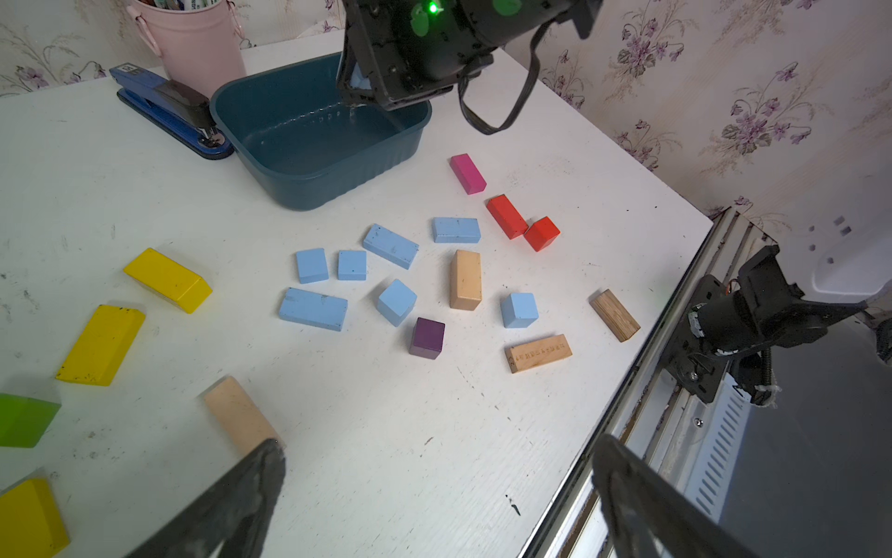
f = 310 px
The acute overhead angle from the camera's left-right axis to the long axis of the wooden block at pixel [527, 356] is 17°.
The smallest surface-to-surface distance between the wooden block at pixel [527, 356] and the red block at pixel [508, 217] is 13.4cm.
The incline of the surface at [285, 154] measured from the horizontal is 3°.
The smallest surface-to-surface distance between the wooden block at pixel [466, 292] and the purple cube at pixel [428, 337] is 3.6cm.
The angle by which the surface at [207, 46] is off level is 89°.
